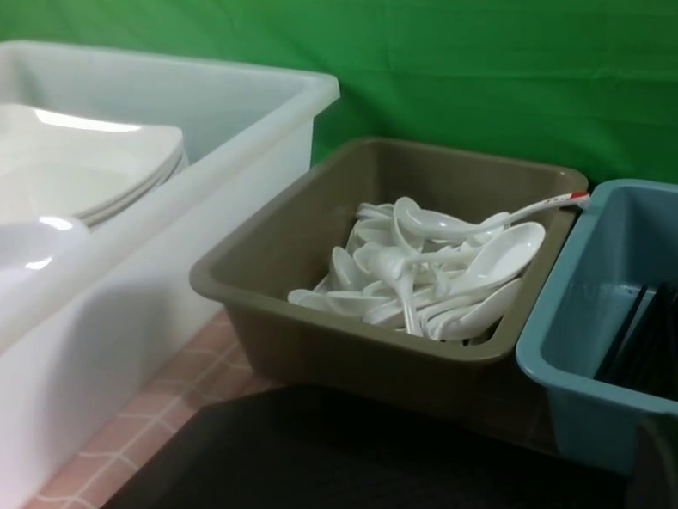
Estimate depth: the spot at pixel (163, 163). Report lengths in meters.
0.698 meters.
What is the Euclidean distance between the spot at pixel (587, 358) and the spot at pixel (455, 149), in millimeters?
My estimate is 245 millimeters.
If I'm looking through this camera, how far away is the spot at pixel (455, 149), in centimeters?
72.2 centimeters from the camera.
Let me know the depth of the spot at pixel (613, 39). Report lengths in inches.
It's about 24.4 inches away.
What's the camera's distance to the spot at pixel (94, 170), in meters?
0.725 meters, roughly.
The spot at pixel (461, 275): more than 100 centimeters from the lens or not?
No
